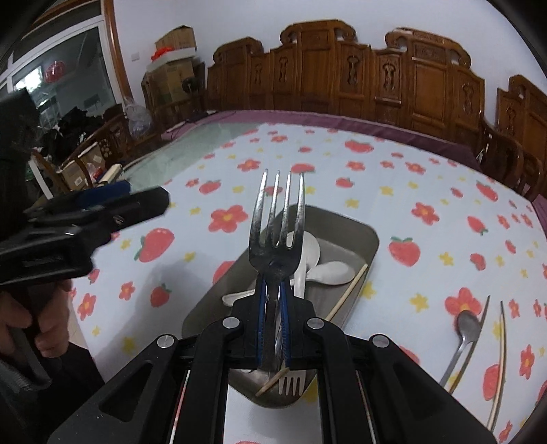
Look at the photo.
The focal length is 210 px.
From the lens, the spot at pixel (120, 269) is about 29.4 centimetres away.
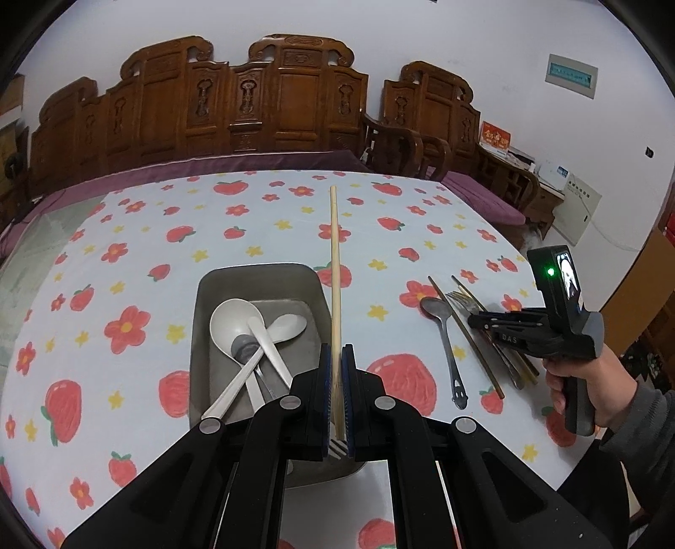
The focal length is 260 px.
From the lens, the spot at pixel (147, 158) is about 90.9 centimetres away.
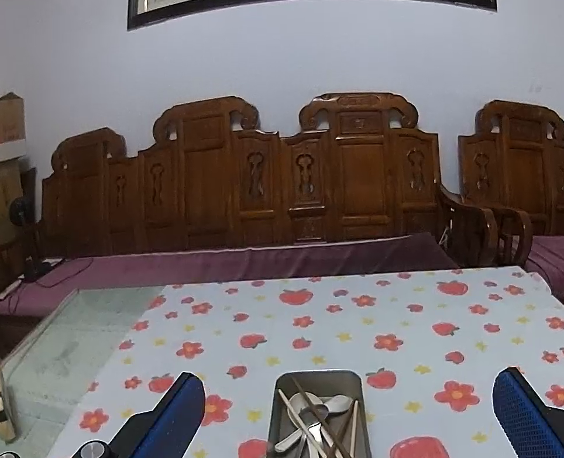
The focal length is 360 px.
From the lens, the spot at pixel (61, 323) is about 82.7 centimetres away.
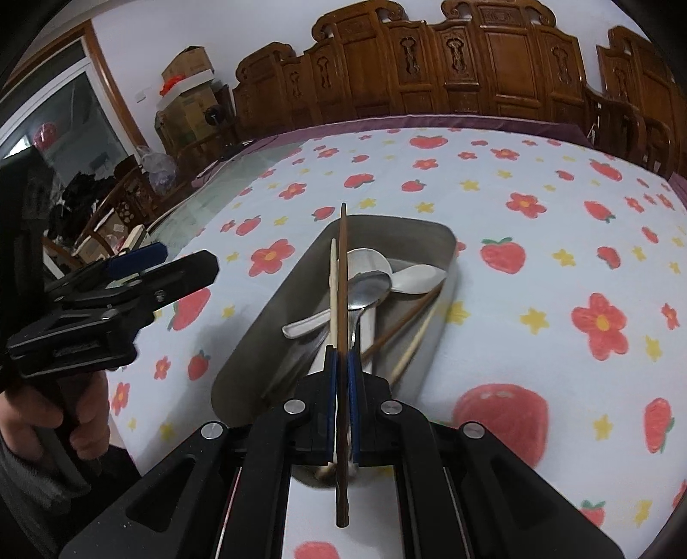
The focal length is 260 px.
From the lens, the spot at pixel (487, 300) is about 20.5 centimetres away.
